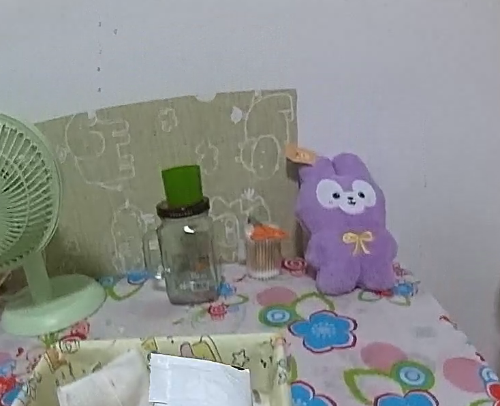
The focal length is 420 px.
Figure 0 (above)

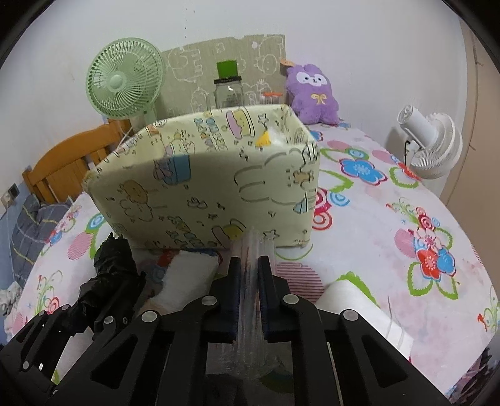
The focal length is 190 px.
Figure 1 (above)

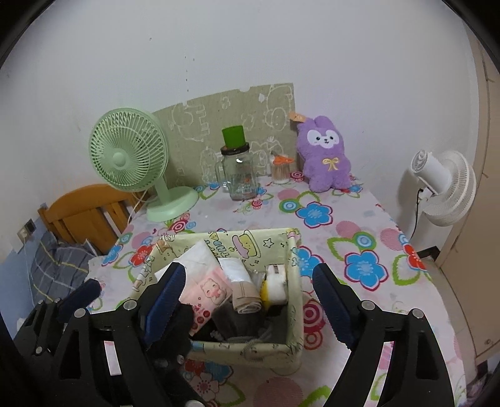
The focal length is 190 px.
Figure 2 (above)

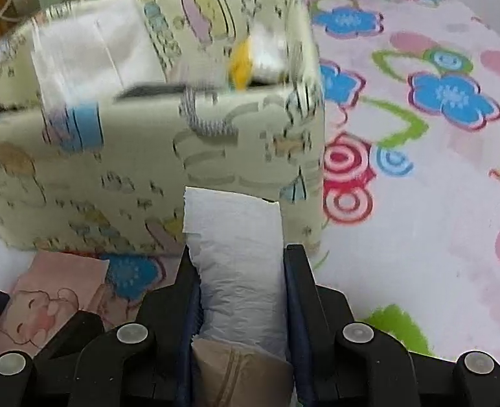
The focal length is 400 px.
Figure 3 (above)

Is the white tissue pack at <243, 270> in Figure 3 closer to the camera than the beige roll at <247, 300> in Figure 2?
yes
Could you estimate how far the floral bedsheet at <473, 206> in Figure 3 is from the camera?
around 20.8 cm
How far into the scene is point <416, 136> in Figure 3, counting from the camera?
around 25.3 cm
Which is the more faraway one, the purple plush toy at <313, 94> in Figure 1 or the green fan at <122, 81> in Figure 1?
the purple plush toy
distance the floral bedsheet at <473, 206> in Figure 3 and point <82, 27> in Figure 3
around 24.9 cm
